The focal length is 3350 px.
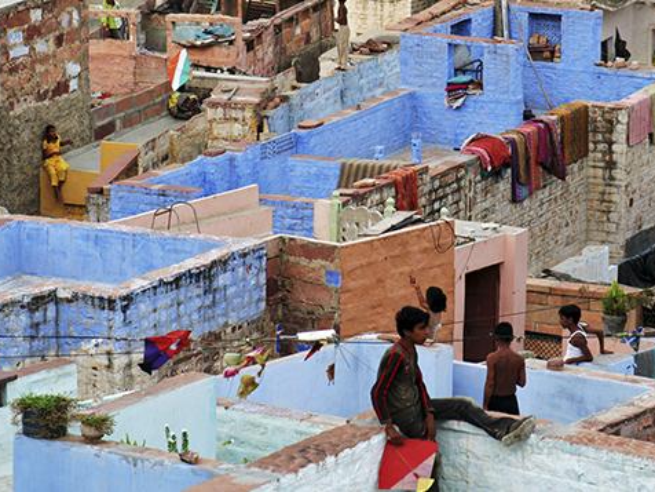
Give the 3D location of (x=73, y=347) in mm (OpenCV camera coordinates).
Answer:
(-2380, 955, 31423)

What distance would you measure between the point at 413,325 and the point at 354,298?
470 inches

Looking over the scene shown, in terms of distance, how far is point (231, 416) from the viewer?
2467 cm

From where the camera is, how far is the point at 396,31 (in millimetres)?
50226

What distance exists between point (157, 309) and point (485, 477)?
933 cm

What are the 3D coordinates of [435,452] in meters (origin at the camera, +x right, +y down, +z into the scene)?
(0.74, 1.42, 23.10)

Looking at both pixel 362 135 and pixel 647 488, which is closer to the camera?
pixel 647 488

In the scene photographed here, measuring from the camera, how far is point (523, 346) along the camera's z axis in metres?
38.6

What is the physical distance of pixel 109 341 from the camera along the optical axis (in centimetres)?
3141

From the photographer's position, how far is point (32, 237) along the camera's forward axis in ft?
113

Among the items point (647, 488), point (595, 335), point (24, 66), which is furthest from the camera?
point (24, 66)

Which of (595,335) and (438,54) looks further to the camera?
(438,54)

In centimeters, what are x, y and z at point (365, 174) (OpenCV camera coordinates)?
(48, -90, 4216)

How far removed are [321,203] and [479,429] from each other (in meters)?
15.8

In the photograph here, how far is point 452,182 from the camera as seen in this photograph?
4257 cm

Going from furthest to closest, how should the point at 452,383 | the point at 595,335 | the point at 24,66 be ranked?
the point at 24,66 > the point at 595,335 > the point at 452,383

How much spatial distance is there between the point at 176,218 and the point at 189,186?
3.09 meters

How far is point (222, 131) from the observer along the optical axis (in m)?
44.5

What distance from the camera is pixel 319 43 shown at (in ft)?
180

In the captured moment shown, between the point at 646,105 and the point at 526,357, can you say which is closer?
the point at 526,357

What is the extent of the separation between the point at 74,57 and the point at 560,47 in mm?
8145

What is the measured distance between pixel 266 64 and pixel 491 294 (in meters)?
14.7

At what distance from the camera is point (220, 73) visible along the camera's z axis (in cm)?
5065
